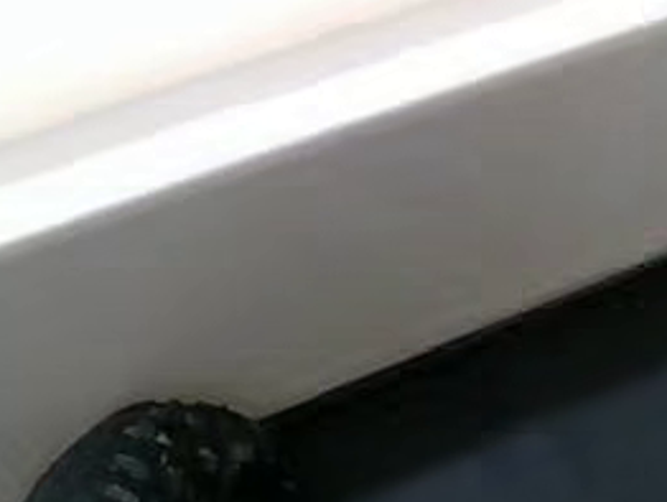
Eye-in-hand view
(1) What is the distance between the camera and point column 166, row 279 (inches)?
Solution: That's 3.2in.
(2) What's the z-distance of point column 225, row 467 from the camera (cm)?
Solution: It's roughly 8.6cm from the lens.
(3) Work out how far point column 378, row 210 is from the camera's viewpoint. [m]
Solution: Its depth is about 0.084m.
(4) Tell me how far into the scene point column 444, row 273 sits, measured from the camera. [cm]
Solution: Its depth is about 9.3cm.
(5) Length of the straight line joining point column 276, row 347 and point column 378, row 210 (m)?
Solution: That's roughly 0.017m.
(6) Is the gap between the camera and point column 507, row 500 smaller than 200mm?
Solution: Yep.
